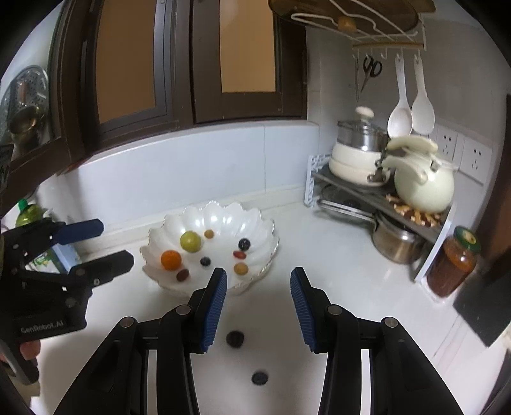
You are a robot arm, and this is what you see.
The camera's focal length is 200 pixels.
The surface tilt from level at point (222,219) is 48°.
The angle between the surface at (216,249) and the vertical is 88°.
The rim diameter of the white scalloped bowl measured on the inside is 26.1 cm.
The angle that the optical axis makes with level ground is 30°.
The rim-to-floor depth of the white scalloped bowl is 5.8 cm.
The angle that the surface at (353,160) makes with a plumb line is 13°.
